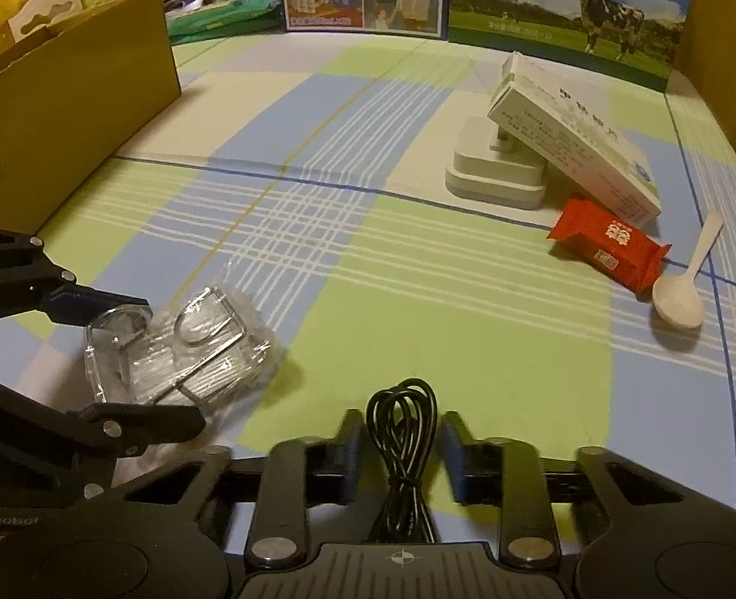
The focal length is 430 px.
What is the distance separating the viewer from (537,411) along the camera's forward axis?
173 mm

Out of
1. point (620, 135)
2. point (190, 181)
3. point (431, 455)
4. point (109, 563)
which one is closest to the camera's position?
point (109, 563)

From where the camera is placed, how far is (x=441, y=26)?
456 millimetres

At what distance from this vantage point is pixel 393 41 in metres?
0.47

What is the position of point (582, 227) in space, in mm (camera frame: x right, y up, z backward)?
(118, 41, -220)

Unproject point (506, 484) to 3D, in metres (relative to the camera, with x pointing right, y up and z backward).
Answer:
(0.026, -0.035, -0.076)

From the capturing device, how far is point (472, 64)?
0.42 meters

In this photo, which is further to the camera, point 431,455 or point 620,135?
point 620,135

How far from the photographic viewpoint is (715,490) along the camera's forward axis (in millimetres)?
136

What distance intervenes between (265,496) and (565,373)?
15.6 centimetres

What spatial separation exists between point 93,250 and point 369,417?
0.769ft

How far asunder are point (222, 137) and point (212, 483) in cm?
32.6

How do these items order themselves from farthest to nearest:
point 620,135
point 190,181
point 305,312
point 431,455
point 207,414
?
point 190,181
point 620,135
point 305,312
point 207,414
point 431,455

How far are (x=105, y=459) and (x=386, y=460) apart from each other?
0.10 metres

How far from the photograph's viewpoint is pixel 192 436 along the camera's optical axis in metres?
0.16

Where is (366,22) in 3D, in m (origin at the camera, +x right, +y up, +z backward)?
(-0.008, 0.355, -0.482)

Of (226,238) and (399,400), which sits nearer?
(399,400)

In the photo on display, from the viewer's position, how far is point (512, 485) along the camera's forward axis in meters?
0.07

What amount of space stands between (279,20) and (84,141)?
1.149 feet

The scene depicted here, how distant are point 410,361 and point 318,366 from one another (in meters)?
0.04

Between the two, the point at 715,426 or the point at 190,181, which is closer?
the point at 715,426

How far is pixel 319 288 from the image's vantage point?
22.6cm

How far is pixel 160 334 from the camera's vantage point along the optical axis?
178 mm
